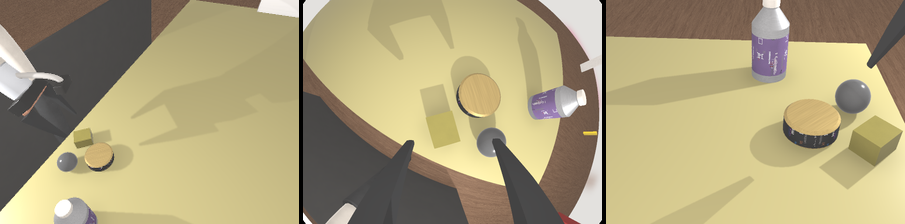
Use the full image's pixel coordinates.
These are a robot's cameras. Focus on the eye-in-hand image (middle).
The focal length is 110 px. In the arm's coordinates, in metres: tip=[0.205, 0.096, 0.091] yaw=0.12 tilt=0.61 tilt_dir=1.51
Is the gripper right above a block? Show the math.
Block: pixel (442, 129)
Where the gripper would land if lowered straight down: (448, 136)
Error right in the picture ≈ -0.009 m
Error up in the picture ≈ 0.011 m
Picture right, in the arm's axes = (cos(yaw), sin(yaw)) = (cos(0.12), sin(0.12)) = (0.993, 0.120)
Picture up, in the arm's axes = (-sin(yaw), cos(yaw)) = (-0.120, 0.993)
Move = error right × picture right + error up × picture up = -0.009 × (0.993, 0.120) + 0.011 × (-0.120, 0.993) = (-0.010, 0.010) m
New position = tip + move = (0.205, 0.096) + (-0.010, 0.010) = (0.195, 0.106) m
Distance to move = √((-0.010)² + 0.010²) = 0.014 m
Lined up (within 0.02 m)? 0.014 < 0.02, so yes
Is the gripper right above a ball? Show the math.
Ball: pixel (487, 141)
Where the gripper would land if lowered straight down: (448, 136)
Error right in the picture ≈ 0.063 m
Error up in the picture ≈ -0.010 m
Picture right, in the arm's axes = (cos(yaw), sin(yaw)) = (cos(0.12), sin(0.12)) = (0.993, 0.120)
Picture up, in the arm's axes = (-sin(yaw), cos(yaw)) = (-0.120, 0.993)
Move = error right × picture right + error up × picture up = 0.063 × (0.993, 0.120) + (-0.010) × (-0.120, 0.993) = (0.064, -0.002) m
New position = tip + move = (0.205, 0.096) + (0.064, -0.002) = (0.269, 0.094) m
Distance to move = √(0.064² + (-0.002)²) = 0.064 m
Lined up (within 0.02 m)? 0.064 ≥ 0.02, so no
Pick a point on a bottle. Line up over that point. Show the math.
Bottle: pixel (556, 103)
Where the gripper would land if lowered straight down: (448, 136)
Error right in the picture ≈ 0.210 m
Error up in the picture ≈ 0.051 m
Picture right, in the arm's axes = (cos(yaw), sin(yaw)) = (cos(0.12), sin(0.12)) = (0.993, 0.120)
Picture up, in the arm's axes = (-sin(yaw), cos(yaw)) = (-0.120, 0.993)
Move = error right × picture right + error up × picture up = 0.210 × (0.993, 0.120) + 0.051 × (-0.120, 0.993) = (0.202, 0.076) m
New position = tip + move = (0.205, 0.096) + (0.202, 0.076) = (0.407, 0.172) m
Distance to move = √(0.202² + 0.076²) = 0.216 m
Lined up before the move (within 0.02 m)? 0.216 ≥ 0.02, so no
